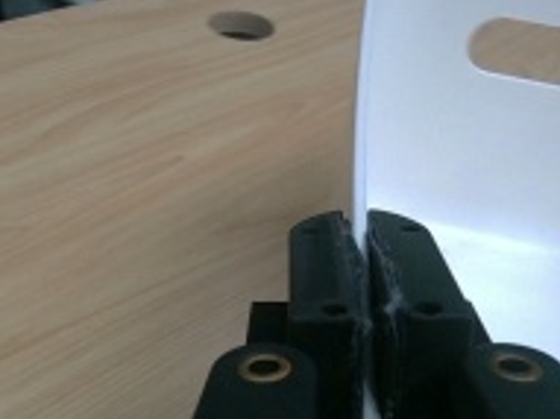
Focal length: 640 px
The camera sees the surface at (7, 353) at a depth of 0.243 m.
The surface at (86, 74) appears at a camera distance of 0.406 m.
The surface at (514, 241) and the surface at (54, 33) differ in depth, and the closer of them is the surface at (514, 241).
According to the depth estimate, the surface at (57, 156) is 0.339 m from the camera.
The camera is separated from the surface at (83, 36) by 0.442 m.
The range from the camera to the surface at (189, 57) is 0.440 m.
